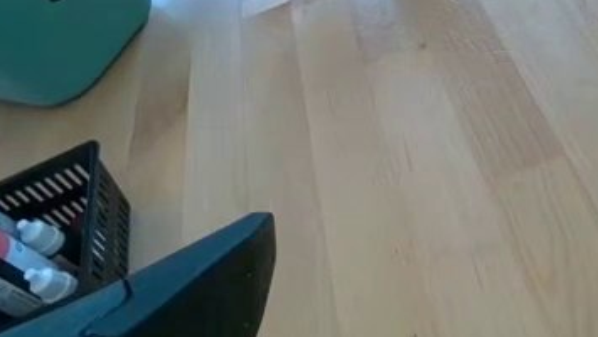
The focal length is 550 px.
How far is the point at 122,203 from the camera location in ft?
1.262

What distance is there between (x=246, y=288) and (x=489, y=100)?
0.869 feet

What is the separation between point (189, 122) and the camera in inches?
16.86

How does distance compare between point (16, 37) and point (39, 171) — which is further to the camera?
point (16, 37)

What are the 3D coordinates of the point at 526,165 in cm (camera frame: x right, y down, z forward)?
(12.5, -0.1, 28.5)

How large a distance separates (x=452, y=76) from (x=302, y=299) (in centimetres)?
16.9

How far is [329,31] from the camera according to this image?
427 mm

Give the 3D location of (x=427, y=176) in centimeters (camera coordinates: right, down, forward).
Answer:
(7.4, 0.4, 30.9)

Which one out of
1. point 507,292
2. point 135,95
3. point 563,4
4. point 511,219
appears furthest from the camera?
point 135,95

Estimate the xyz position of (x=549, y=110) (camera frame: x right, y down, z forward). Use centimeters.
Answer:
(14.6, -3.4, 29.8)

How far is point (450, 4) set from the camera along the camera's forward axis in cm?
38.8

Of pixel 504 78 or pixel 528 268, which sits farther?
pixel 504 78

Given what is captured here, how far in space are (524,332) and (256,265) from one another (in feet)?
0.607

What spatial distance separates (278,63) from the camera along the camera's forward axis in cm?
42.7

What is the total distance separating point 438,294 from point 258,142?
0.566 feet

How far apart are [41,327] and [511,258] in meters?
0.235

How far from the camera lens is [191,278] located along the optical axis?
8.0 centimetres

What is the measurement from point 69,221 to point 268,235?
0.323 meters

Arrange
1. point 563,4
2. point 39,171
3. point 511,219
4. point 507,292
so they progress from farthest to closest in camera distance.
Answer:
point 39,171, point 563,4, point 511,219, point 507,292

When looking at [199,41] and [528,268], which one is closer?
[528,268]

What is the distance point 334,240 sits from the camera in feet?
1.021

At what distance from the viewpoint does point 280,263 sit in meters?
0.318

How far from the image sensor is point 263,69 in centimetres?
43.0
